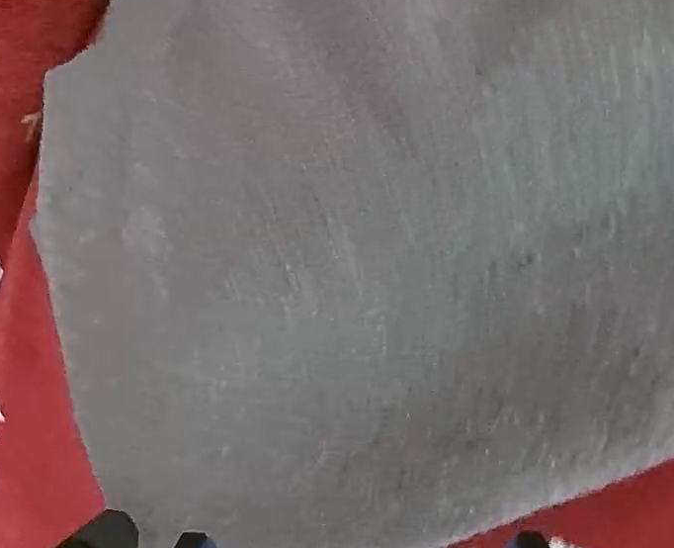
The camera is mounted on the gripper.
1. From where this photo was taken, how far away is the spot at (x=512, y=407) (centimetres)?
12.7 cm.
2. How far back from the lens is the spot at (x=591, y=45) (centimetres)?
11.2 cm.
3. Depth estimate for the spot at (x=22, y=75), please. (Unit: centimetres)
31.1 cm.
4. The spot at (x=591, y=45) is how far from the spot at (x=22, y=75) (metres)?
0.315 m.
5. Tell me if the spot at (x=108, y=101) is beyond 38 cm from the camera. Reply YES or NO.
NO.
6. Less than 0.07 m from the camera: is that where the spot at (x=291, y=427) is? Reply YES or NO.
NO.
